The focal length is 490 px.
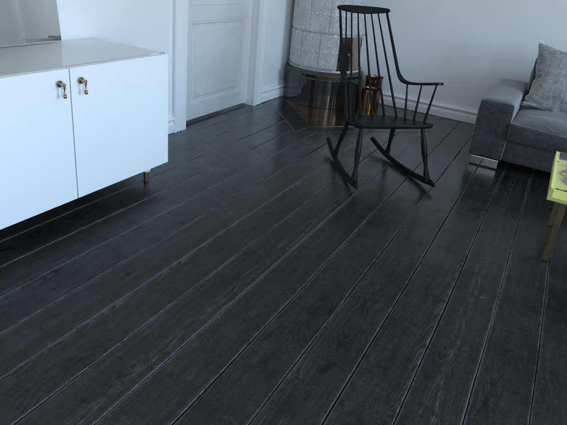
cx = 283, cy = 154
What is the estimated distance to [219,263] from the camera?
6.87 ft

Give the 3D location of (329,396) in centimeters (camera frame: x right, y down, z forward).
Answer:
(14, 74, 149)

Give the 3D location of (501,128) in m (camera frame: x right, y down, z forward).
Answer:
(1.50, -0.18, 3.34)

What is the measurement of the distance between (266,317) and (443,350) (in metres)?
0.64

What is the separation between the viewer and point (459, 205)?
9.35ft

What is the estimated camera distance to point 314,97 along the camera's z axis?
4.53 m

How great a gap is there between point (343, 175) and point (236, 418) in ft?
6.15

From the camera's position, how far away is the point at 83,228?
7.44ft

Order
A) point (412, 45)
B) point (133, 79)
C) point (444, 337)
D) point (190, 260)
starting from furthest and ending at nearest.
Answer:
point (412, 45), point (133, 79), point (190, 260), point (444, 337)

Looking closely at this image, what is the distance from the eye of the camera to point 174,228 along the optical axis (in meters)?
2.33

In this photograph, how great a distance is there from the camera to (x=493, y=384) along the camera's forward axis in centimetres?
160

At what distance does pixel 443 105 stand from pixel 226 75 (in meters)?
2.07

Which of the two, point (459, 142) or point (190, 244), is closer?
point (190, 244)

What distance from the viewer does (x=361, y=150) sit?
3.58 m

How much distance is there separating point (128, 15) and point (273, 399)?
2366 mm

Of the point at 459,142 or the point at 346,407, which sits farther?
the point at 459,142

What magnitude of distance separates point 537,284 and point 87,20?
8.69 ft

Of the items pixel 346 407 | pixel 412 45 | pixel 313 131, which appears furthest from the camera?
pixel 412 45

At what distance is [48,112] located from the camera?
79.6 inches

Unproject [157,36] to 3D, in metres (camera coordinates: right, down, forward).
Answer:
(-0.83, -0.78, 3.22)

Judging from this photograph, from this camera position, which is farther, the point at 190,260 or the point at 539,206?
the point at 539,206

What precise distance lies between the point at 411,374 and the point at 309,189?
1397 millimetres

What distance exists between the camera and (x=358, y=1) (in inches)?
169
